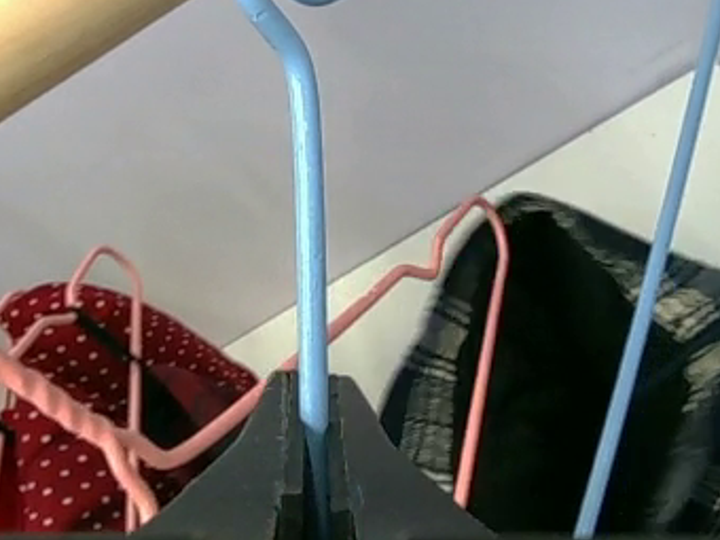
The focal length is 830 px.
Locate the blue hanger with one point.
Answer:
(310, 193)

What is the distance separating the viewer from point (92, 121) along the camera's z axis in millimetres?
648

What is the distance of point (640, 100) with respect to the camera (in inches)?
29.91

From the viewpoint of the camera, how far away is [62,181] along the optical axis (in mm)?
683

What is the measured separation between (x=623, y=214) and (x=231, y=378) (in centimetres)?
38.0

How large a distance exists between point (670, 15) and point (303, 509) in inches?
27.95

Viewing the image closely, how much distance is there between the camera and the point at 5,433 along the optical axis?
0.430 metres

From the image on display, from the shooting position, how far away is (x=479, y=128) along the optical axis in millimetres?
747

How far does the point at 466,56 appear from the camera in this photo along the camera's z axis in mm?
685

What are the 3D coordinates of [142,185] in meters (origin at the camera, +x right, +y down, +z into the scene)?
(-0.186, -0.073, 0.706)

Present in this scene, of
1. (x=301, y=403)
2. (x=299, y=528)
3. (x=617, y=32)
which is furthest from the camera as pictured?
(x=617, y=32)

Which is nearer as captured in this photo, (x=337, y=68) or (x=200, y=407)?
(x=200, y=407)

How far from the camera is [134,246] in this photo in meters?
0.754

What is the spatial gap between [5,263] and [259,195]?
0.238 meters

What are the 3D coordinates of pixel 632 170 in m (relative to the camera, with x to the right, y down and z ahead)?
(0.235, -0.086, 0.728)

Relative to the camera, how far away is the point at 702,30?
0.721 m

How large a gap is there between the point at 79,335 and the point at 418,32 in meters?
0.367
